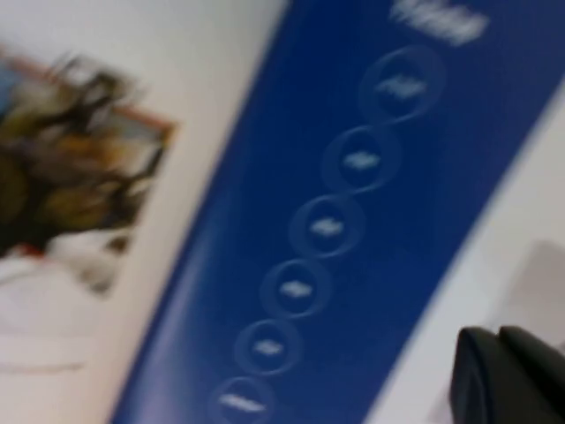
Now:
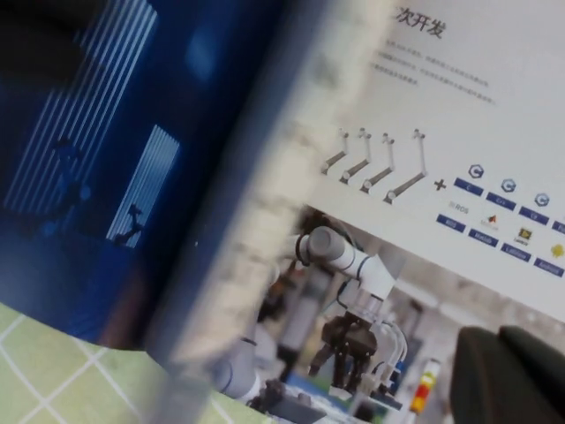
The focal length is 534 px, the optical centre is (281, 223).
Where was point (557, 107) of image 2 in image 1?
out of view
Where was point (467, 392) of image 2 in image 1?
on the gripper
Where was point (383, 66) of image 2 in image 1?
out of view
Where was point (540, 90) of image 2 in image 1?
out of view
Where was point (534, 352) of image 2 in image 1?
on the gripper
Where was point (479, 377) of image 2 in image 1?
on the gripper
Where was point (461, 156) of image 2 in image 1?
out of view
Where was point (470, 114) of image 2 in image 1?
out of view
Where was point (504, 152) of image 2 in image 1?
out of view
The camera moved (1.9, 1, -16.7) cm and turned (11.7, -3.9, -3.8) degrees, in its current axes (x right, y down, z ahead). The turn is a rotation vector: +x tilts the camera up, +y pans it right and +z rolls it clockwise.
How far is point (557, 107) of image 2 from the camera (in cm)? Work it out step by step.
Same point in image 1: out of view, so can't triangulate
Estimated depth ≈ 31.6 cm
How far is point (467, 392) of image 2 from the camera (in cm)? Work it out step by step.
Same point in image 1: it moves with the camera, so can't triangulate
Estimated depth ≈ 10.7 cm
